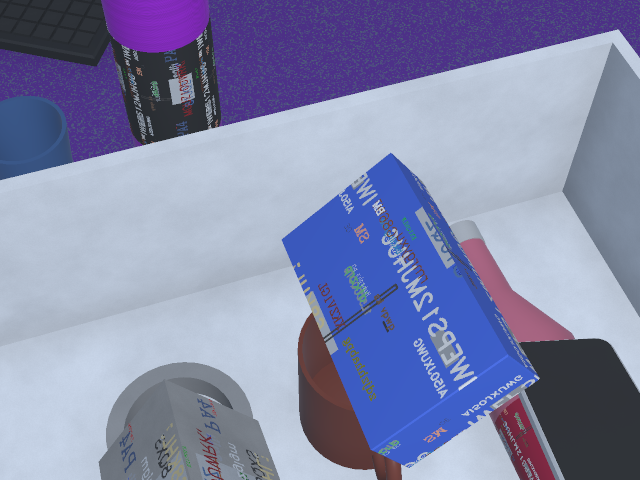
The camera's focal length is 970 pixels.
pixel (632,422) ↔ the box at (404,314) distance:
0.153 m.
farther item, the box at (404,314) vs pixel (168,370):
Pixel (168,370).
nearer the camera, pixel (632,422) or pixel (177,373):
Pixel (632,422).
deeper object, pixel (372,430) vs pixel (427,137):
Pixel (427,137).
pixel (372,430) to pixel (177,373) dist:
0.199 m.
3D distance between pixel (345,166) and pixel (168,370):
0.191 m.
